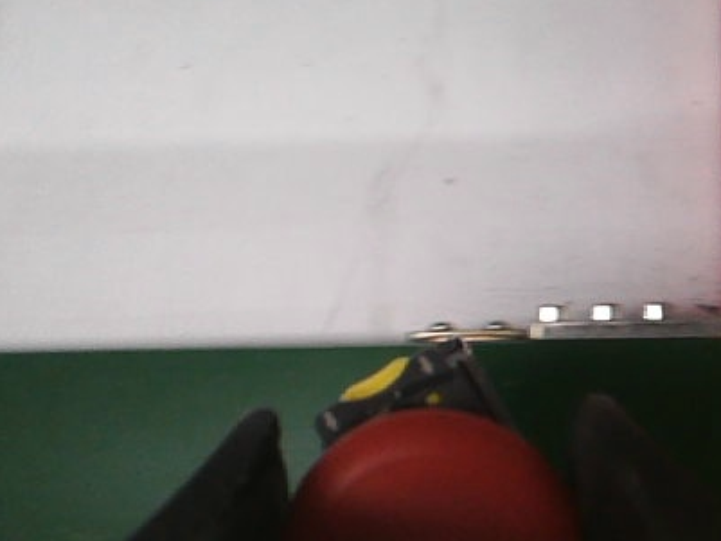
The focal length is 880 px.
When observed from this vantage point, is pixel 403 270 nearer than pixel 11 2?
Yes

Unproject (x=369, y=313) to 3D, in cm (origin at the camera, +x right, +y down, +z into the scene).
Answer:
(0.3, 1.5, 31.1)

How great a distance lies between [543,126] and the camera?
30.9 cm

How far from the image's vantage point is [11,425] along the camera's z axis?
10.01 inches

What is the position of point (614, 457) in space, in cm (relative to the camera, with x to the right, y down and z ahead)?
(2.7, 2.0, 9.4)

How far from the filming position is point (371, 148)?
0.32m

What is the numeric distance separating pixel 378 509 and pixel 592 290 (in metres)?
0.21

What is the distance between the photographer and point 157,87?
33.3 centimetres

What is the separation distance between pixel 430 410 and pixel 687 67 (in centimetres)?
23.9

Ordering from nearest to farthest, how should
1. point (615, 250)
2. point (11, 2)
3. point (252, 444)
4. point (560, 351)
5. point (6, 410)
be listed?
point (252, 444), point (560, 351), point (6, 410), point (615, 250), point (11, 2)

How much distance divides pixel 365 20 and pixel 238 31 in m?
0.05

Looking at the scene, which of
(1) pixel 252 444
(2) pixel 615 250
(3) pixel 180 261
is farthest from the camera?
(3) pixel 180 261

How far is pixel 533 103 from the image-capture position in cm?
31.1

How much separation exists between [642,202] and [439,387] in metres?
0.20

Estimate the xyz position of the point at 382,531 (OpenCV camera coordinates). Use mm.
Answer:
(2, 29, 99)

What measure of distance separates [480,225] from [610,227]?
4.5 cm

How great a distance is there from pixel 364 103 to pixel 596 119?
8.3 cm

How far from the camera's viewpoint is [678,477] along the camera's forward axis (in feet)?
0.29

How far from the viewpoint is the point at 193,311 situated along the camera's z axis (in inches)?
12.60

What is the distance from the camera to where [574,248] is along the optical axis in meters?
0.30

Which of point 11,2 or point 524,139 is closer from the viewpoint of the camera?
point 524,139

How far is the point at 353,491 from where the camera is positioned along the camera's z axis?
0.10 m

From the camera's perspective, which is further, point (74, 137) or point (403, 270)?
point (74, 137)
